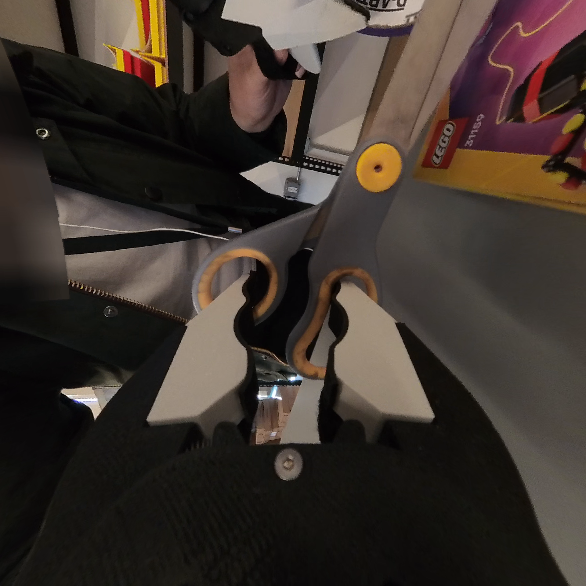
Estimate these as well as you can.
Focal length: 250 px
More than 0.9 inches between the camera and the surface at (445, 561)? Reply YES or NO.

YES

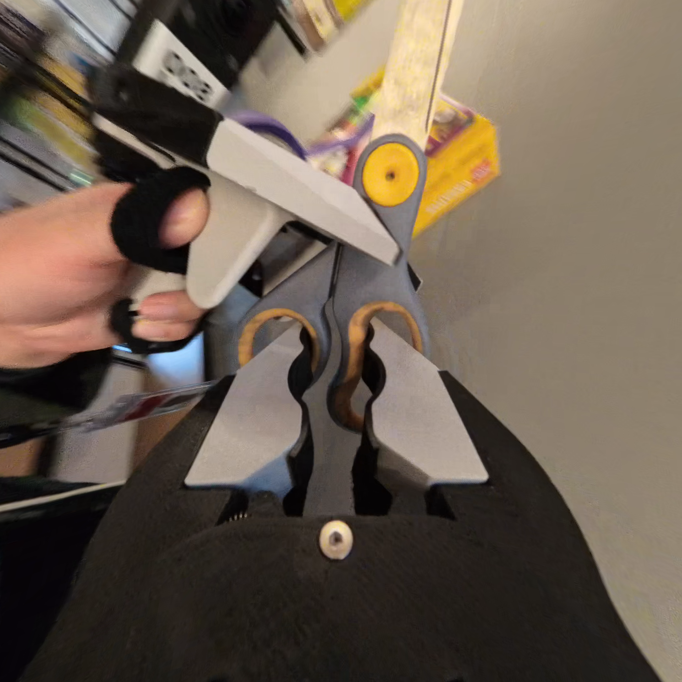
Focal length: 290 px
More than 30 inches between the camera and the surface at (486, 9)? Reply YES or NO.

NO

